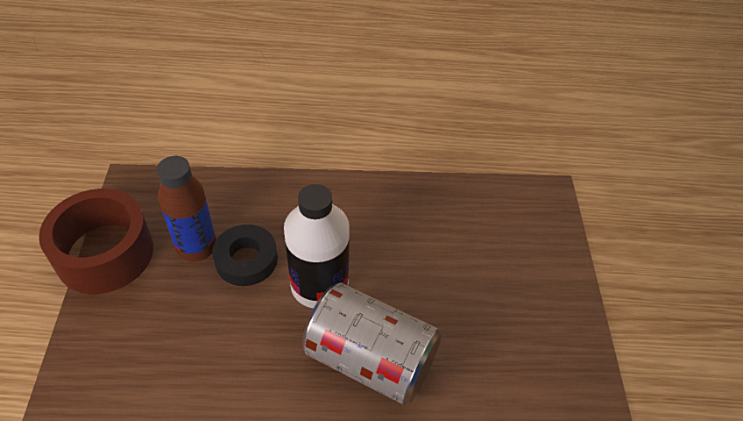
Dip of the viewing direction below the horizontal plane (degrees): 51 deg
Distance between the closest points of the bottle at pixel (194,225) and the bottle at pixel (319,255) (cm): 9.1 centimeters
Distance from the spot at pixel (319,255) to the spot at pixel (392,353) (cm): 10.9 centimeters
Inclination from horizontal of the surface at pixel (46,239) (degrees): 0 deg
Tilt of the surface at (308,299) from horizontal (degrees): 89 deg
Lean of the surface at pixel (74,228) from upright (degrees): 0 deg
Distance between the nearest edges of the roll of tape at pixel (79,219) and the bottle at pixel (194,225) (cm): 2.3 centimeters
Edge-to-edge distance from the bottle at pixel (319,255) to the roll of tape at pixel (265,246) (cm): 2.1 centimeters
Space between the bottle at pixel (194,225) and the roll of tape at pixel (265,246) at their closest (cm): 0.4 centimeters
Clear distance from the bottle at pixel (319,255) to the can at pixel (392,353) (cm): 0.7 centimeters
